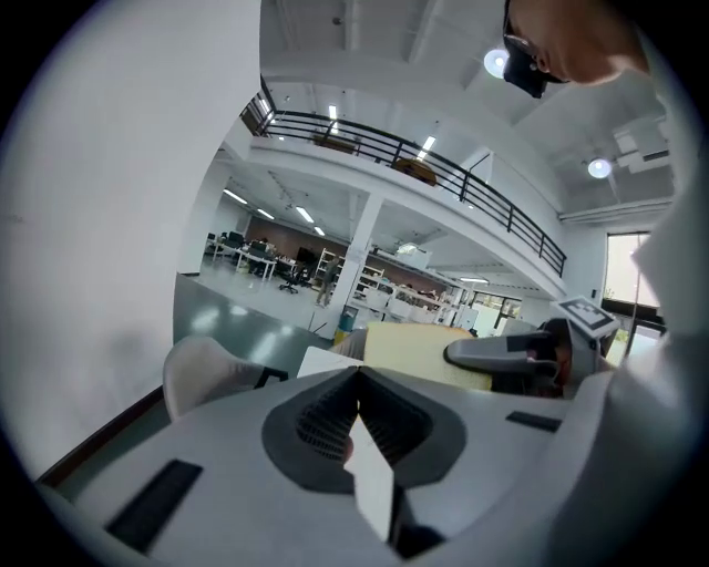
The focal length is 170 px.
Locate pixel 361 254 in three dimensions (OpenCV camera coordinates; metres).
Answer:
(0.087, -0.443, 2.398)

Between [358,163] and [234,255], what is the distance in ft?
20.512

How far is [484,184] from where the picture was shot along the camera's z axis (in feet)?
8.191

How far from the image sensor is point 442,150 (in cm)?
384.1

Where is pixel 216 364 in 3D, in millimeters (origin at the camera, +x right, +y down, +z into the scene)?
(-498, 288, 466)

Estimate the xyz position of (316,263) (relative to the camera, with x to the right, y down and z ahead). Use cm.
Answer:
(-142.6, -78.8, 595.7)

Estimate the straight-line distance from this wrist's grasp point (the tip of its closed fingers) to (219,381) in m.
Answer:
0.717

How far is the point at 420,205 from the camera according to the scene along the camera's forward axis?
7.656 ft

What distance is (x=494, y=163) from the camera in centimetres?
263.2

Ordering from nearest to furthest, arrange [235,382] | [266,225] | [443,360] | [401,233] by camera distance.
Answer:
[443,360], [235,382], [401,233], [266,225]

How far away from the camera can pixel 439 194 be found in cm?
224.2

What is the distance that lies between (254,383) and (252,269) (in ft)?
20.133

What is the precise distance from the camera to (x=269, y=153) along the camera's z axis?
2.225 meters

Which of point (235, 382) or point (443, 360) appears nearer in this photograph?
point (443, 360)

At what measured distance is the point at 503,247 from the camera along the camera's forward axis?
2440 millimetres

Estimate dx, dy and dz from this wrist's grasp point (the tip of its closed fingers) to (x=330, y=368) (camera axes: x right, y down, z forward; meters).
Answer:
(-0.114, 0.302, 0.556)

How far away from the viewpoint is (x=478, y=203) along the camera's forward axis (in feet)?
9.016

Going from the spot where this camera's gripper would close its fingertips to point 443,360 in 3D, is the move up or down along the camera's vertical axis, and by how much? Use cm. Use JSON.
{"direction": "down", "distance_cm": 2.5}

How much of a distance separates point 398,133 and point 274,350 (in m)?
6.250

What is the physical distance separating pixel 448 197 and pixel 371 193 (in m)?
1.201

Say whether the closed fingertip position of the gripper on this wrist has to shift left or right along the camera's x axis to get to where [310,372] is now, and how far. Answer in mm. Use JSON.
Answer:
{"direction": "left", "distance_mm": 180}

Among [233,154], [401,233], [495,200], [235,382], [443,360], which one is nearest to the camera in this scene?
[443,360]

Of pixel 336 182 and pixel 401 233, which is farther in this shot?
pixel 401 233

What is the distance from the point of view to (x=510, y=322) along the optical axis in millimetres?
3884

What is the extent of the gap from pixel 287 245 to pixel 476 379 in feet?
22.006

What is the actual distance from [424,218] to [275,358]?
288.7 centimetres
